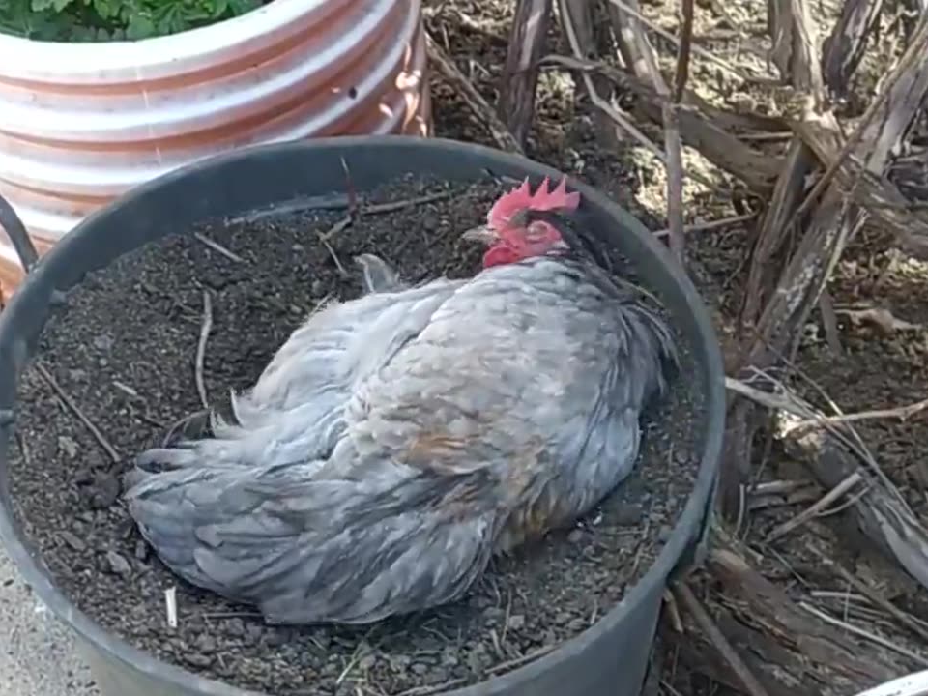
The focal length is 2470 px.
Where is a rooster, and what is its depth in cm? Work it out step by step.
Pixel: (418, 428)
Edges: (180, 573), (648, 295)
Apparent span = sqrt((648 - 180)**2 + (573 - 295)**2) = 544 px
True span ~ 31.0 cm
Depth = focal length * true span / apparent span = 2470 * 31.0 / 544 = 140.8 cm
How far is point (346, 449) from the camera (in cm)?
139.6
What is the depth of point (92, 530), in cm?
141.7
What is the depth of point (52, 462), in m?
1.445
